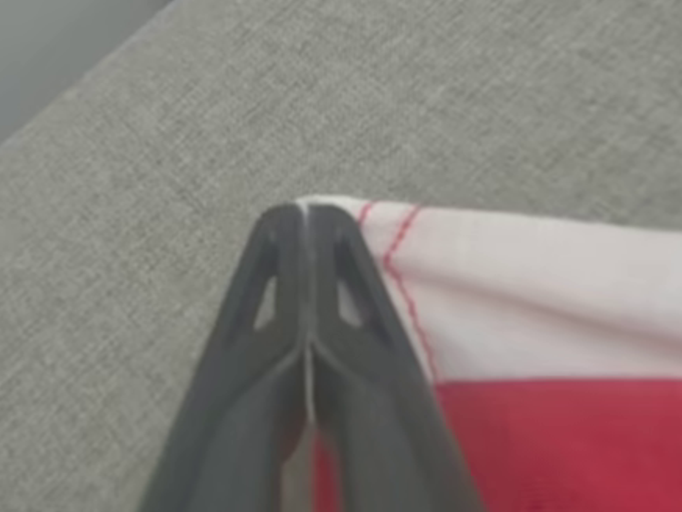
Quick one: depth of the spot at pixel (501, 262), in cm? Approximately 10.7 cm.
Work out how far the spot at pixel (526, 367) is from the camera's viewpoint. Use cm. 10.4 cm or so.
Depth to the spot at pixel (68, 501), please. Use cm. Depth: 11.1 cm.
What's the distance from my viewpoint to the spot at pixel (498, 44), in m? The camera is 0.126 m from the spot at pixel (498, 44).
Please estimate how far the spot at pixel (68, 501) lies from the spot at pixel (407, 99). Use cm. Close to 8.0 cm.
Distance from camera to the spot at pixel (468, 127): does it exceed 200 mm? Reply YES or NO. NO.
